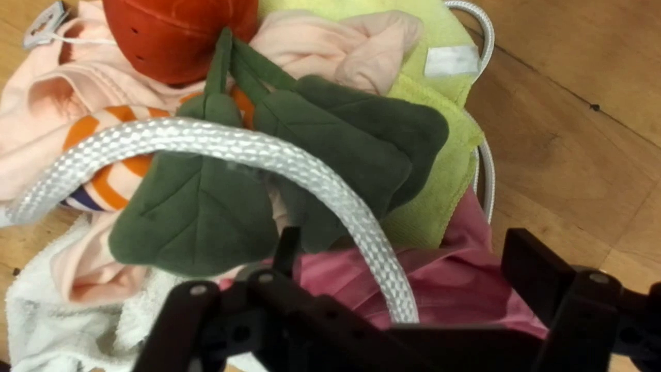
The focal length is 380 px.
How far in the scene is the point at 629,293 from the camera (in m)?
0.116

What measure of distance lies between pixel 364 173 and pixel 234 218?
0.058m

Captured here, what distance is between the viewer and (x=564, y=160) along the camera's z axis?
26.4 cm

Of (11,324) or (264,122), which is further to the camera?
(11,324)

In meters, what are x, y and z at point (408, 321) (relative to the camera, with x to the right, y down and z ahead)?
(0.033, 0.058, 0.165)

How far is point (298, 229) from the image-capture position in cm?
15.2

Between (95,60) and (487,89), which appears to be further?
(487,89)

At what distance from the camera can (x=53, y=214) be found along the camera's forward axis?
10.65 inches

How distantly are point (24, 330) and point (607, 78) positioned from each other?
0.438m

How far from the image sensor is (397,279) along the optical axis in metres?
0.161

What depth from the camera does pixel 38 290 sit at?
24.1 cm

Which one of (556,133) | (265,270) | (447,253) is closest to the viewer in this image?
(265,270)

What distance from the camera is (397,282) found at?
0.162 m

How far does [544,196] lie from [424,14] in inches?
5.94

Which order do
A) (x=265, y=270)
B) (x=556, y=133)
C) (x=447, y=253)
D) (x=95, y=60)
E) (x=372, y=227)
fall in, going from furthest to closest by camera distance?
(x=556, y=133)
(x=95, y=60)
(x=447, y=253)
(x=372, y=227)
(x=265, y=270)

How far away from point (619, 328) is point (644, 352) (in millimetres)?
10

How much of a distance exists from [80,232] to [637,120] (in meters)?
0.377

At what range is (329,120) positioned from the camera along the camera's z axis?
0.532 ft

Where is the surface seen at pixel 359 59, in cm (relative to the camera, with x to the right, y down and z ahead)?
(1.3, -6.3, 18.3)

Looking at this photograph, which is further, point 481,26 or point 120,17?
point 481,26

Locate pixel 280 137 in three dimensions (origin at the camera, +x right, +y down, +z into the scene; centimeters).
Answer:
(-2.2, -2.2, 16.2)

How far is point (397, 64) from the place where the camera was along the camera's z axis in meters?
0.186

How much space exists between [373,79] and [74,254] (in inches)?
6.68
